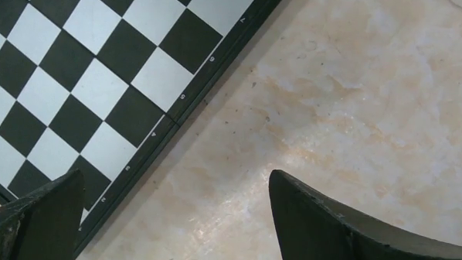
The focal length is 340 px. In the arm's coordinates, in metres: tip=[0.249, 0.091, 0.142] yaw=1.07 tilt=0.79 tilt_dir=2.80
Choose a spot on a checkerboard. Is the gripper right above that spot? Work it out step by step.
Checkerboard: at (49, 49)
Going straight down, the gripper lands at: (203, 143)
Offset right in the image ≈ -0.129 m
Offset up in the image ≈ 0.078 m
Image right, in the arm's axes = (cos(yaw), sin(yaw)) = (cos(1.07), sin(1.07)) = (0.480, 0.877)
Image up, in the arm's axes = (-sin(yaw), cos(yaw)) = (-0.877, 0.480)
Move = offset right × image right + offset up × image up = -0.129 × (0.480, 0.877) + 0.078 × (-0.877, 0.480) = (-0.130, -0.076) m
Goal = tip + move = (0.249, 0.091) + (-0.130, -0.076) = (0.119, 0.015) m
Distance to move = √((-0.130)² + (-0.076)²) = 0.151 m
Lined up (within 0.02 m)? 0.151 ≥ 0.02, so no
